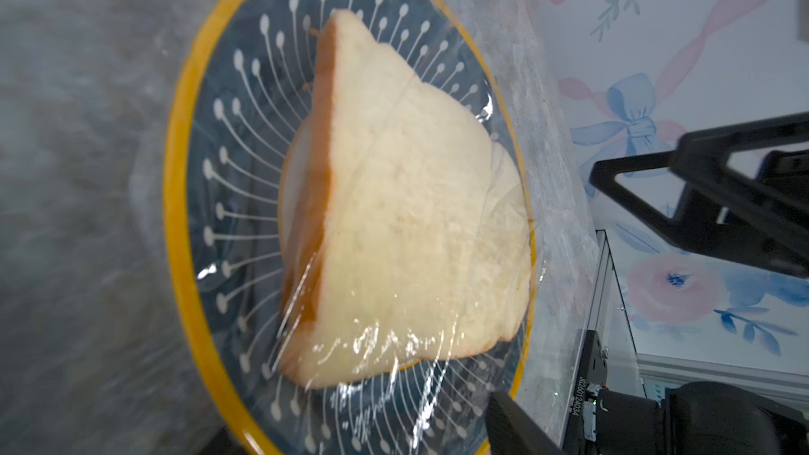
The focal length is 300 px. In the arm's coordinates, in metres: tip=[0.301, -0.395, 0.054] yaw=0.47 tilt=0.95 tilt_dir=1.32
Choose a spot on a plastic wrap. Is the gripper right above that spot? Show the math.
Plastic wrap: pixel (378, 344)
Going straight down, the gripper lands at: (317, 377)
Gap right in the image ≈ -0.006 m (as if seen from straight overhead; perspective puts the point's pixel right of the landing spot)
Gap up in the image ≈ 0.017 m
Image right, in the arm's axes = (cos(yaw), sin(yaw)) = (cos(0.47), sin(0.47)) = (0.892, 0.453)
Image up, in the arm's axes = (-sin(yaw), cos(yaw)) = (-0.453, 0.892)
Move = gap right * image right + gap up * image up = -0.006 * (0.892, 0.453) + 0.017 * (-0.453, 0.892) = (-0.013, 0.012) m
New position = tip + move = (0.301, -0.395) + (-0.013, 0.012) = (0.288, -0.383) m
Length of the move = sqrt((-0.013)^2 + 0.012^2) = 0.018 m
Lined up (within 0.02 m)? 0.018 < 0.02, so yes
